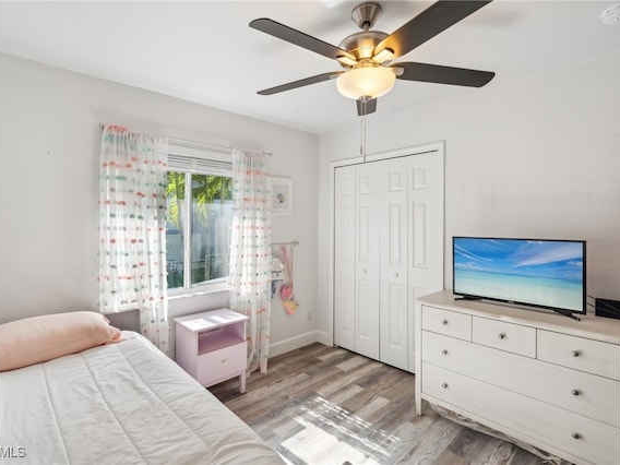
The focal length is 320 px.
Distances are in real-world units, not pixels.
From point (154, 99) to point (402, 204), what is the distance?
7.97 ft

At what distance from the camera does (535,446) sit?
6.60ft

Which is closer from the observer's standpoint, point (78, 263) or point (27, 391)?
point (27, 391)

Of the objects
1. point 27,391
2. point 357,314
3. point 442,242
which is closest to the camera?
point 27,391

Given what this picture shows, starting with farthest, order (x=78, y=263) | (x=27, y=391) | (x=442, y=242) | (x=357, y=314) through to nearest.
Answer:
(x=357, y=314)
(x=442, y=242)
(x=78, y=263)
(x=27, y=391)

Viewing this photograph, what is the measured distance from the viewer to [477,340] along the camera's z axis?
216 centimetres

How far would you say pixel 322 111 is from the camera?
3068 millimetres

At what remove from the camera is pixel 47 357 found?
5.62ft

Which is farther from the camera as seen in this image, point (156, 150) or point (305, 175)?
point (305, 175)

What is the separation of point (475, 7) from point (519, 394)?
2.12 m

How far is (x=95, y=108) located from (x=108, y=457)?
7.52 ft

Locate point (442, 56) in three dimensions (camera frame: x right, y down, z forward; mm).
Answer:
(847, -1131, 2053)

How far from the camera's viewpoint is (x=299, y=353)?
3.57 m

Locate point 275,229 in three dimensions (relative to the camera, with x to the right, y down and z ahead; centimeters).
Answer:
(-39, -3, 347)

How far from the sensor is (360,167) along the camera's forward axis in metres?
3.50

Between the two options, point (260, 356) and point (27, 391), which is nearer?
point (27, 391)

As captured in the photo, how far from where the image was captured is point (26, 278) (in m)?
2.02

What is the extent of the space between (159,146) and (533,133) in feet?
9.49

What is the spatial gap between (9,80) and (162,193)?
1.14 metres

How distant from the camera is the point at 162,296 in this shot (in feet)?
8.33

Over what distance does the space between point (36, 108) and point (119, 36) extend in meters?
0.84

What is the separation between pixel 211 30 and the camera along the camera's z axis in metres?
1.75

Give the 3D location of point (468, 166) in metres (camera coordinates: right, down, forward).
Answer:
(1.34, -0.56, 2.73)
